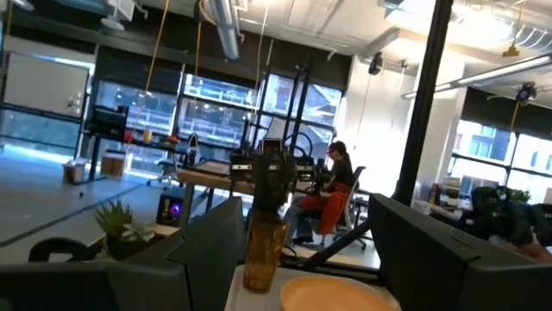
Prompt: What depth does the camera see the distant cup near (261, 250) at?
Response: About 61.7 centimetres from the camera.

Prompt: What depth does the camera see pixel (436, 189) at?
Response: About 412.8 centimetres from the camera.

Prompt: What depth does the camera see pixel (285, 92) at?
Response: About 524.1 centimetres from the camera.

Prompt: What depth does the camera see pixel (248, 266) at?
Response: About 63.0 centimetres from the camera.

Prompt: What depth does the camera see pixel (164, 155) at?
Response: About 496.8 centimetres from the camera.

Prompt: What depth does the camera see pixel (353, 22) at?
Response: About 428.8 centimetres from the camera.

